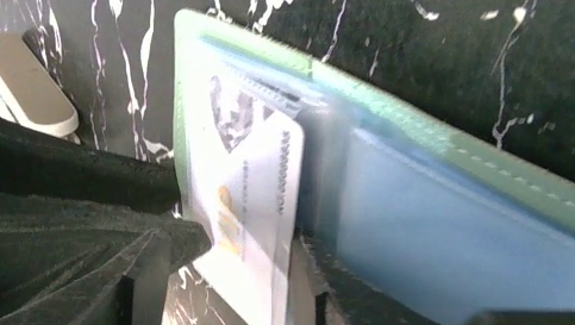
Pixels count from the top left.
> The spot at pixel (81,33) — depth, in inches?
Depth: 9.7 in.
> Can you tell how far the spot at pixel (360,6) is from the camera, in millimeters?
Around 118 mm.
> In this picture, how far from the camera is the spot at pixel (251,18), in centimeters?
14.7 cm or so.
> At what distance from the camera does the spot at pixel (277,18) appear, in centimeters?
13.9 cm or so.
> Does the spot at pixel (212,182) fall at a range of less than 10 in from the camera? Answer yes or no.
yes
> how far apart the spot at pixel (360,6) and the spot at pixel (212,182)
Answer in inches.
My estimate is 2.9 in.
